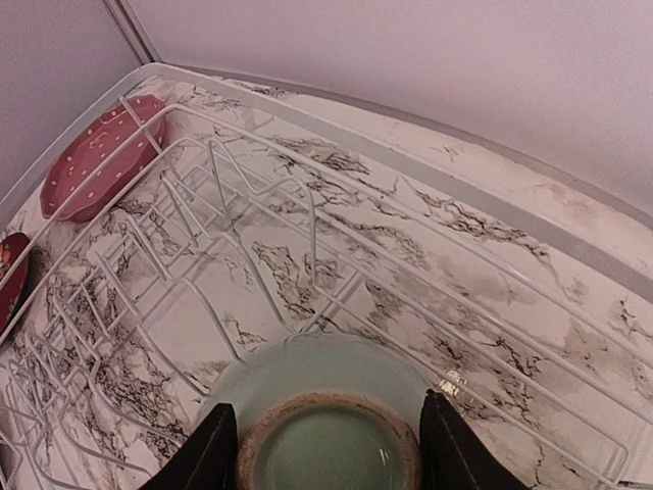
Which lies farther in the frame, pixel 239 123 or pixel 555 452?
pixel 239 123

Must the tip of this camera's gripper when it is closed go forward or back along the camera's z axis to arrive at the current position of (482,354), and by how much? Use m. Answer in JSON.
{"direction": "forward", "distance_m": 0.081}

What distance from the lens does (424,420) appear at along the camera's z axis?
3.17 inches

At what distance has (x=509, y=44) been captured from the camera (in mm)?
187

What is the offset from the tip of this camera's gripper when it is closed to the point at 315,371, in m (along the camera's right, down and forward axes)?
(-0.002, -0.010, 0.015)

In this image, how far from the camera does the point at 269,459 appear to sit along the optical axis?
0.080 meters

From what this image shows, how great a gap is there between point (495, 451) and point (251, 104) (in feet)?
1.193

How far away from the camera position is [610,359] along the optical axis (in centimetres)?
14.8

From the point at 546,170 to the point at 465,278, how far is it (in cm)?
11.5

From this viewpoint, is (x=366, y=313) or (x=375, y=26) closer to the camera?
(x=366, y=313)

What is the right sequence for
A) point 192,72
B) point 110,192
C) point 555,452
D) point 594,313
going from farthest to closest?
1. point 192,72
2. point 110,192
3. point 594,313
4. point 555,452

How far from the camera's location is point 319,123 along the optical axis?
305 mm

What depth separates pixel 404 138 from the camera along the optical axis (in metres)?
0.272

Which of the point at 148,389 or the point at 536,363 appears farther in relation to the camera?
the point at 148,389

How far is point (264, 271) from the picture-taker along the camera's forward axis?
9.31 inches

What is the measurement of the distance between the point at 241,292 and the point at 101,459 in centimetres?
16.7

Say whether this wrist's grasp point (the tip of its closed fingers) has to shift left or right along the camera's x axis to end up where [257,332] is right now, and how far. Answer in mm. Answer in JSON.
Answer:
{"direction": "left", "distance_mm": 39}

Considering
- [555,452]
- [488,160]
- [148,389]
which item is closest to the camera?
[555,452]

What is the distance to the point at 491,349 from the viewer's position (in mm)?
175

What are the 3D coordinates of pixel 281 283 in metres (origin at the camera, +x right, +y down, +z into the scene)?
(-0.024, 0.027, 0.229)

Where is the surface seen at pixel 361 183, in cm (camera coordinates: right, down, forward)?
(3.1, -4.2, 24.9)

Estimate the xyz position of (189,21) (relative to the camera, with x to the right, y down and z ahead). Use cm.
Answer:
(-17.4, -29.7, 38.9)

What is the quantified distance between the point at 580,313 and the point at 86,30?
2.318 feet

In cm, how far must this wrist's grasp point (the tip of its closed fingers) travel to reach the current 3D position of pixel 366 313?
11.5

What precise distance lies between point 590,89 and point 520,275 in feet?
0.441

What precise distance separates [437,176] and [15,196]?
59.9 cm

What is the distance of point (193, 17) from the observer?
0.374m
